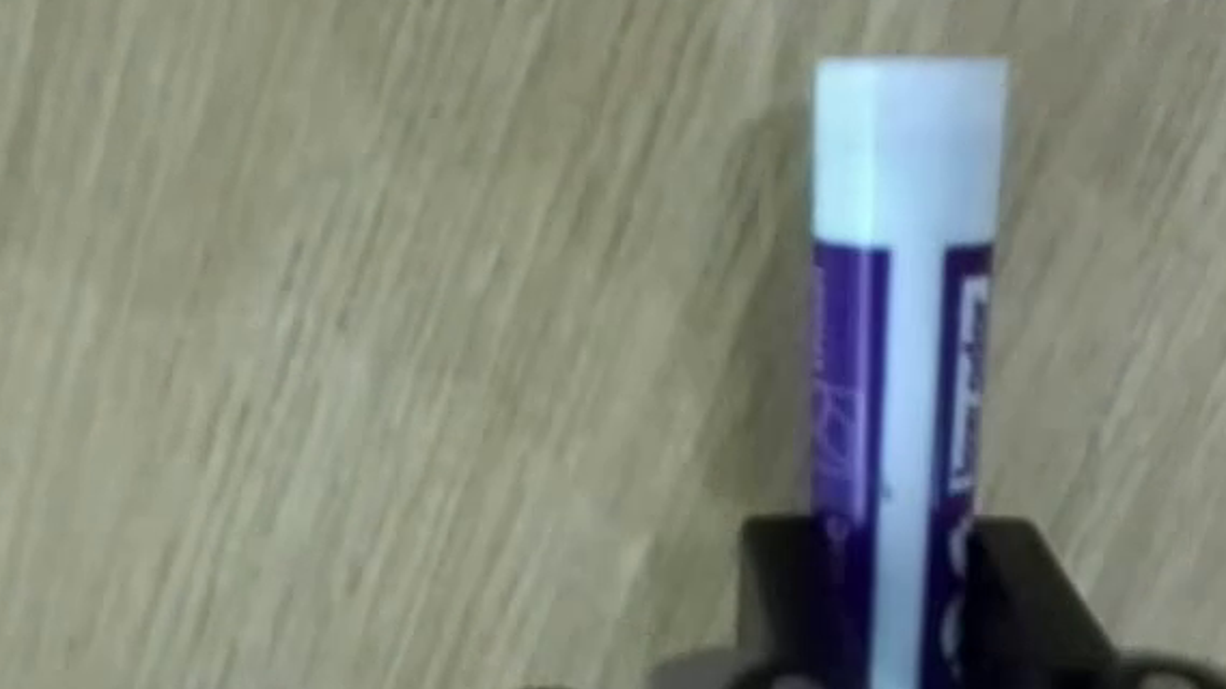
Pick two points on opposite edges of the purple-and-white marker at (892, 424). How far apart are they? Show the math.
True size ~ 1.6 cm
Edges: (812, 420), (976, 429)
Apparent size = sqrt((976 - 812)**2 + (429 - 420)**2) = 164 px
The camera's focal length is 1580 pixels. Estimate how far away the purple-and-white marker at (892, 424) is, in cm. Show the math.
Depth = focal length * true size / apparent size = 1580 * 1.6 / 164 = 15.4 cm
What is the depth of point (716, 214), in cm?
17.3
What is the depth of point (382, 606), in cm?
18.6
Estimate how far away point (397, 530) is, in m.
0.183
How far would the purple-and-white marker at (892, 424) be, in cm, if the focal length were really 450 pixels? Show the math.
Depth = focal length * true size / apparent size = 450 * 1.6 / 164 = 4.4 cm
